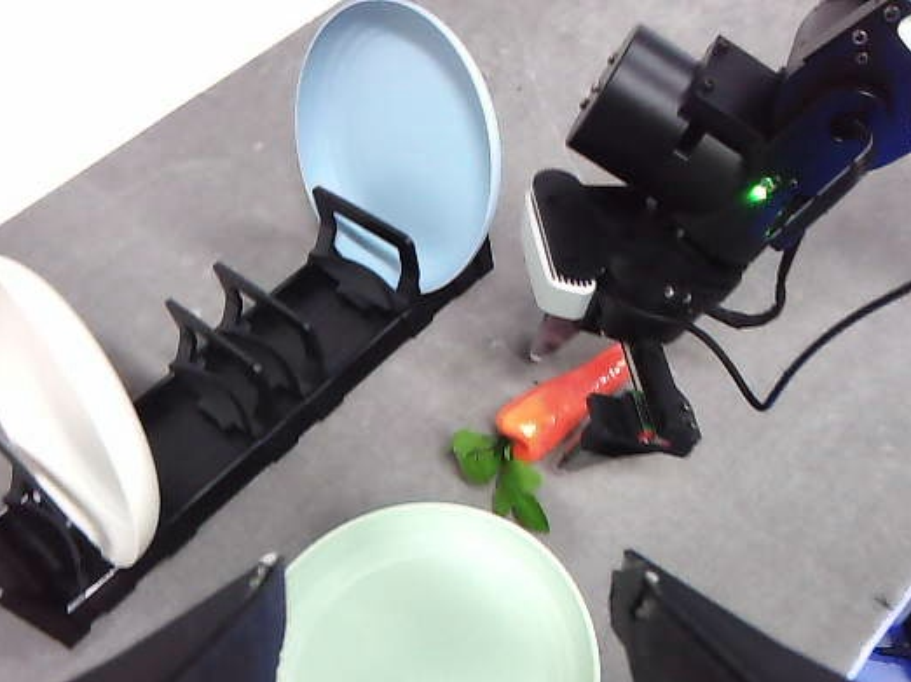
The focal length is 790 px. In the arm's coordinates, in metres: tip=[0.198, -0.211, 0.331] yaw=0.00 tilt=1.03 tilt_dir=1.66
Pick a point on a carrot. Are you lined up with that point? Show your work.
Carrot: at (550, 410)
Where the gripper would land if lowered vertically: below the image
Error right in the image ≈ 0.020 m
Error up in the image ≈ 0.256 m
Image right, in the arm's axes = (cos(yaw), sin(yaw)) = (cos(0.00), sin(0.00)) = (1.000, 0.000)
Image up, in the arm's axes = (-sin(yaw), cos(yaw)) = (0.000, 1.000)
Move = error right * image right + error up * image up = 0.020 * (1.000, 0.000) + 0.256 * (0.000, 1.000) = (0.020, 0.256) m
Target = tip + move = (0.198, -0.211) + (0.020, 0.256) = (0.218, 0.045) m
Distance to move = sqrt(0.020^2 + 0.256^2) = 0.257 m
Lined up (within 0.02 m)? 0.257 >= 0.02, so no
